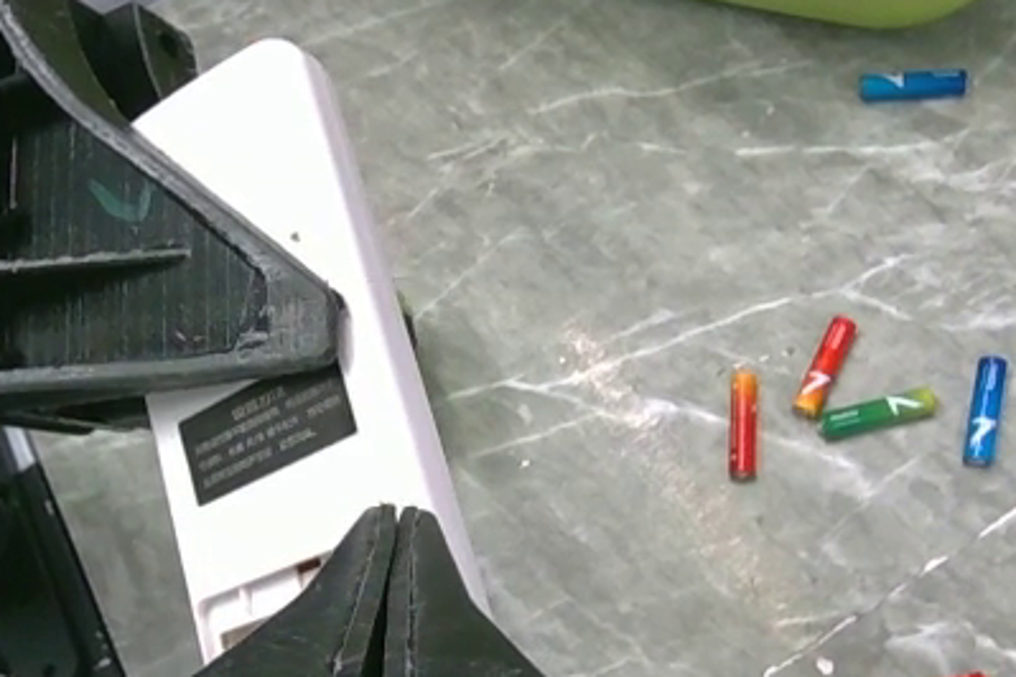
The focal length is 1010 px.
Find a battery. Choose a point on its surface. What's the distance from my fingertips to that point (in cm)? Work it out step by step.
Where the fingertips would meet: pixel (397, 533), depth ≈ 14.9 cm
Battery: pixel (994, 370), depth ≈ 38.4 cm
Ahead = object depth - fingertip depth = 38.4 - 14.9 = 23.5 cm
Right of the fingertips ≈ 22.2 cm
Down from the fingertips ≈ -3.4 cm
Straight-line distance = sqrt(ahead^2 + right^2 + down^2) = sqrt(23.5^2 + 22.2^2 + (-3.4)^2) = 32.5 cm
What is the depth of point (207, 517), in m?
0.18
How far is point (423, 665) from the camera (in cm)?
8.7
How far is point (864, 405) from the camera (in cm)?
39.4
